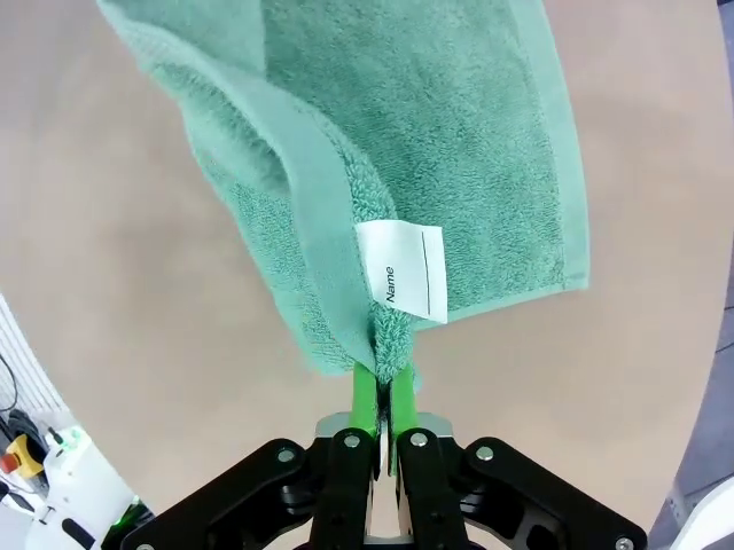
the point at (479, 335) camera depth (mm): 255
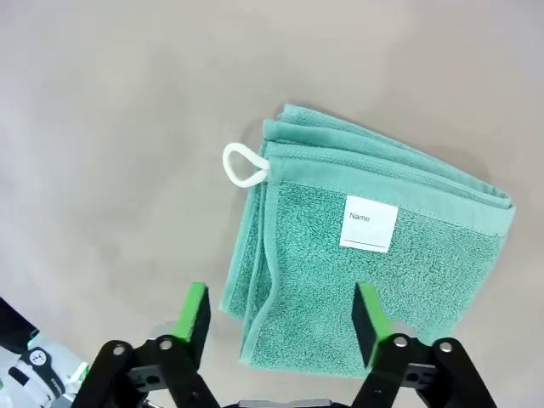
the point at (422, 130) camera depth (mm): 177
